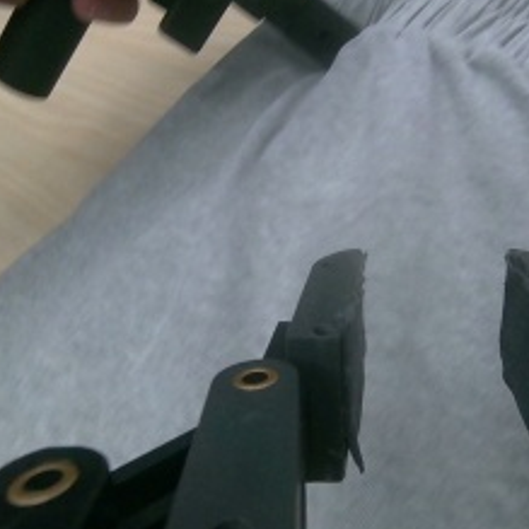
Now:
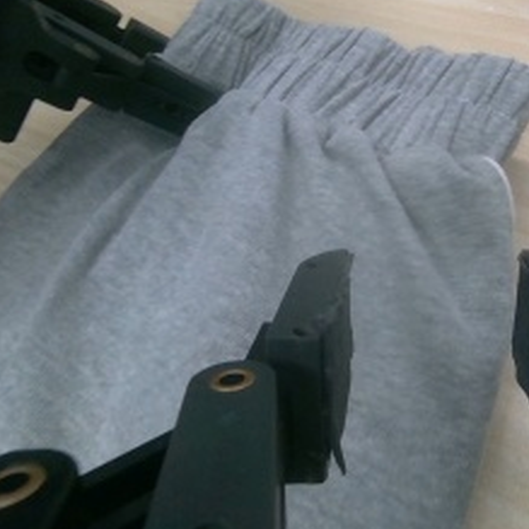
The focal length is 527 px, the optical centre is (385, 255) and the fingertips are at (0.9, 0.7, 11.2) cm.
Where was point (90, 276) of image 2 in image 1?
[260, 163]
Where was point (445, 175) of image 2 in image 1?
out of view
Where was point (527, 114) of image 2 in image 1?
out of view
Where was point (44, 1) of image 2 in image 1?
out of view
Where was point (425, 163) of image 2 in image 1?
out of view
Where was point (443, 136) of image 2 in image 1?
out of view
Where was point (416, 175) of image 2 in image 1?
out of view
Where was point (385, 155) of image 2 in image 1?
[524, 64]
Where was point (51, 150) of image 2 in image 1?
[217, 69]
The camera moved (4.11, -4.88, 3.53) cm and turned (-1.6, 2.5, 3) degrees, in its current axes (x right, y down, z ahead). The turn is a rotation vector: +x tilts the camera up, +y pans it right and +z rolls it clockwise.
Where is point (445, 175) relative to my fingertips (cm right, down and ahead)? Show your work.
Same point in image 1: out of view, so can't triangulate
Depth ~ 14.9 cm
Right of the camera = (x - centre x) * depth / focal length = (445 - 385) * 14.9 / 527 = 1.7 cm
Down from the camera = (y - centre y) * depth / focal length = (175 - 255) * 14.9 / 527 = -2.3 cm
Offset = (right, down, depth) - fingertips = (1.7, -2.3, 14.9) - (0.9, 0.7, 11.2) = (0.8, -3.0, 3.7) cm
Would the fingertips close on that exact spot? no
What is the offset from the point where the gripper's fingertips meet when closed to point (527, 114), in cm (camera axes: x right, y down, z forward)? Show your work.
Same point in image 1: out of view, so can't triangulate
Depth ~ 16.2 cm
Right of the camera = (x - centre x) * depth / focal length = (527 - 385) * 16.2 / 527 = 4.4 cm
Down from the camera = (y - centre y) * depth / focal length = (114 - 255) * 16.2 / 527 = -4.3 cm
Offset = (right, down, depth) - fingertips = (4.4, -4.3, 16.2) - (0.9, 0.7, 11.2) = (3.5, -5.0, 5.0) cm
Would the fingertips close on that exact spot? no
